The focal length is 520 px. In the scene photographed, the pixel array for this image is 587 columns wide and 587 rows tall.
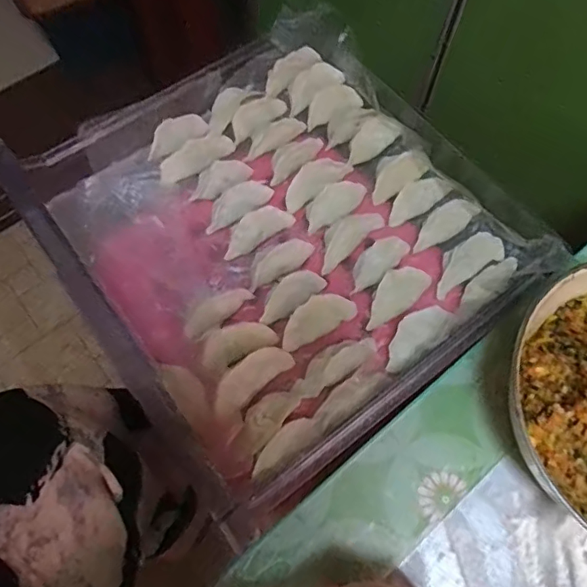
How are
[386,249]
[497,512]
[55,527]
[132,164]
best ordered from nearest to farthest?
[55,527]
[497,512]
[386,249]
[132,164]

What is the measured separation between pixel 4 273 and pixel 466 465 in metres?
0.944

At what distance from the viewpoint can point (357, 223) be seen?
49.3cm

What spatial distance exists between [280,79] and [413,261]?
25.4cm

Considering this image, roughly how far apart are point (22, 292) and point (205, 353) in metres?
0.735

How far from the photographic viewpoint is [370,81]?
516 millimetres

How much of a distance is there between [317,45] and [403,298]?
1.005 feet

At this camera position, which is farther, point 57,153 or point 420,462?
point 57,153

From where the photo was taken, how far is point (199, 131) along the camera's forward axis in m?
0.551

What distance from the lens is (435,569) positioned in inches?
14.43

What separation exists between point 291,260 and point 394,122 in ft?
0.592

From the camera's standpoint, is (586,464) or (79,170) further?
(79,170)

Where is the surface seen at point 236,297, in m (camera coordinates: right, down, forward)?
(-0.051, 0.003, 0.462)

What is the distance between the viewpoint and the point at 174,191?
51.9cm

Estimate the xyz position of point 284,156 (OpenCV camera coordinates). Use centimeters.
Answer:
(-1.0, -13.9, 52.1)

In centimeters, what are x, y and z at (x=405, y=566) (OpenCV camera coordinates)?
(7.9, 19.2, 36.7)

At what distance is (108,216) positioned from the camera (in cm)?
48.6

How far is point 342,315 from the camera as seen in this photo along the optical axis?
471mm

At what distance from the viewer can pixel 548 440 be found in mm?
341

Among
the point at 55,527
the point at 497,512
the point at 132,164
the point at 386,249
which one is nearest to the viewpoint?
the point at 55,527

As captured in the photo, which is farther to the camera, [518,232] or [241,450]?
[518,232]

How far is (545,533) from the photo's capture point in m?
0.375

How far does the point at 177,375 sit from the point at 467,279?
27.7 cm
